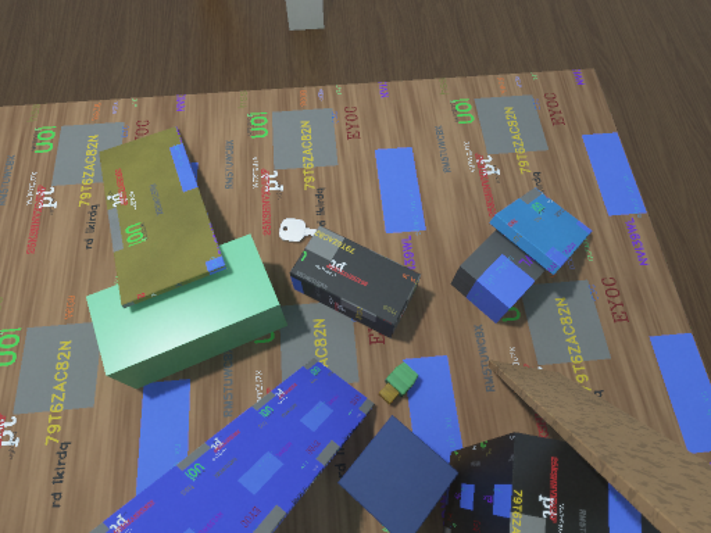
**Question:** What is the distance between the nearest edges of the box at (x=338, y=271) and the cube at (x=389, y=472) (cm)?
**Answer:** approx. 6 cm

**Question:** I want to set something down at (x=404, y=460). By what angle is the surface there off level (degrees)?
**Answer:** approx. 0 deg

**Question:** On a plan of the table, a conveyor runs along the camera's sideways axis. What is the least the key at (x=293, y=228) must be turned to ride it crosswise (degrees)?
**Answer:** approx. 83 deg

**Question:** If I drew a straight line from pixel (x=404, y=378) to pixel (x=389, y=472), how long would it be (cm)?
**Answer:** approx. 7 cm

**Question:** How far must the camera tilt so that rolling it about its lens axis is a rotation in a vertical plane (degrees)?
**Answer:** approx. 67 deg

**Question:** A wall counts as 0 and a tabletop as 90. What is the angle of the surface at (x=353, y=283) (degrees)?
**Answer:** approx. 90 deg

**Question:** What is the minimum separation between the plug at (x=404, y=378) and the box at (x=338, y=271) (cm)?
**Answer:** approx. 2 cm

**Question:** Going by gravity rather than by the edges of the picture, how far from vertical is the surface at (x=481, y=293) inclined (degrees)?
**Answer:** approx. 1 deg

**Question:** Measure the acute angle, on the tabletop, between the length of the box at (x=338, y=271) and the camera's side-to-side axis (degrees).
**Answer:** approx. 28 deg

